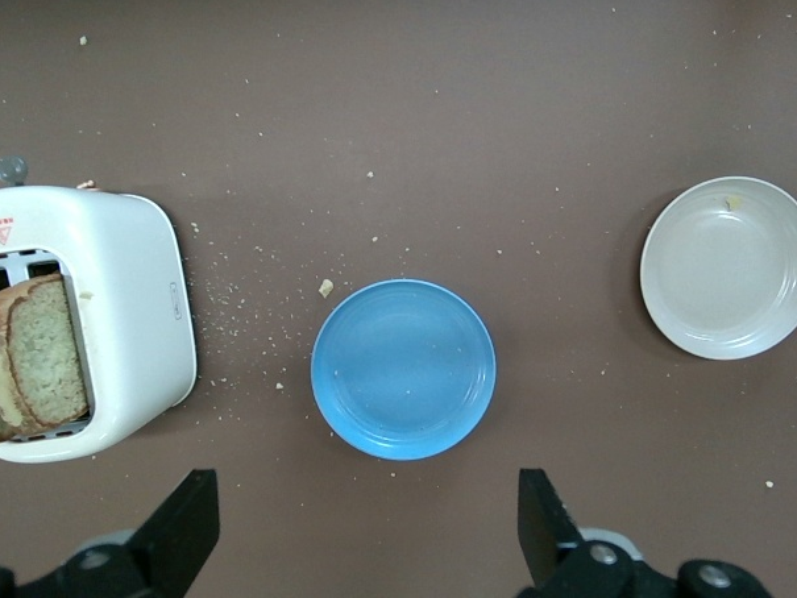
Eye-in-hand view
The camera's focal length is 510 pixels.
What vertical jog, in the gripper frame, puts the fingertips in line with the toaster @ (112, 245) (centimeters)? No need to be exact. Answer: It's 7 centimeters up.
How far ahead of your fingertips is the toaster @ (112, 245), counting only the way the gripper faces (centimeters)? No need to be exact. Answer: 26 centimeters in the pointing direction.
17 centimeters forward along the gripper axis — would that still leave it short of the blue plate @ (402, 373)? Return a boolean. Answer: True
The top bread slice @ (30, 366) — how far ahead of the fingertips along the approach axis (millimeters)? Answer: Looks like 187 millimeters.
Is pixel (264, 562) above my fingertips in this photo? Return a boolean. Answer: False.
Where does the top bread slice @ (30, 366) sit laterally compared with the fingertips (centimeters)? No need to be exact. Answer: From here, 25 centimeters left.
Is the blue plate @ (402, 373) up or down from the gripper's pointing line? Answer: Move the gripper down.
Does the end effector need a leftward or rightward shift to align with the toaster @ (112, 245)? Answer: Easy: left.
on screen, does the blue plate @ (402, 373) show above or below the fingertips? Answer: The blue plate @ (402, 373) appears above the fingertips in the camera image.
